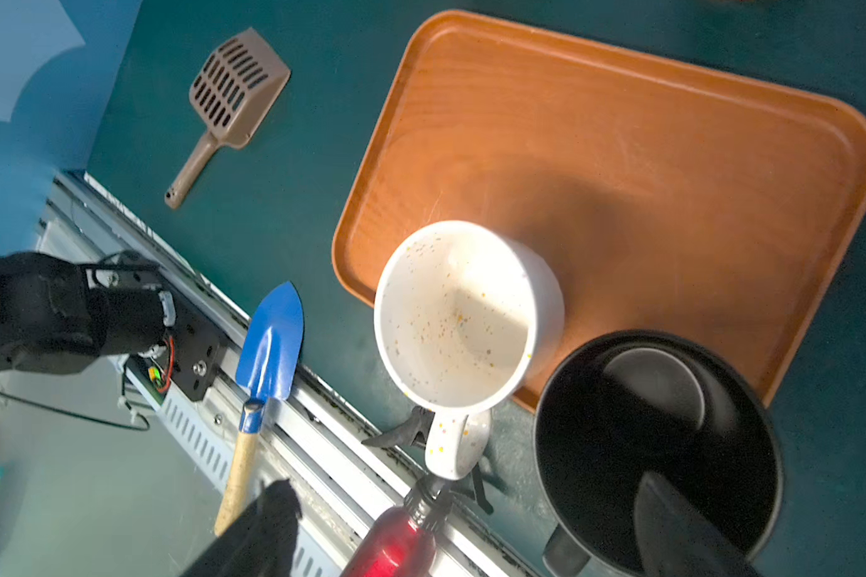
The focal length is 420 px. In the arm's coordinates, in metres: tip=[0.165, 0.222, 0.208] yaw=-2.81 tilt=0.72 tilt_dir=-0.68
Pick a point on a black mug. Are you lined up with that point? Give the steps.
Black mug: at (658, 434)
Spot straight below the gripper: (550, 412)
Gap right in the picture ≈ 0.043 m
Gap up in the picture ≈ -0.023 m
Picture right, in the arm's axes = (cos(yaw), sin(yaw)) = (cos(-2.81), sin(-2.81)) = (-0.946, -0.326)
Picture up, in the arm's axes = (-sin(yaw), cos(yaw)) = (0.326, -0.946)
Move = gap right · picture right + gap up · picture up = 0.043 · (-0.946, -0.326) + (-0.023) · (0.326, -0.946) = (-0.048, 0.008) m
New position = tip + move = (0.165, 0.222) + (-0.048, 0.008) = (0.117, 0.230) m
Distance to move = √((-0.048)² + 0.008²) = 0.049 m
Lined up (within 0.02 m)? 0.049 ≥ 0.02, so no
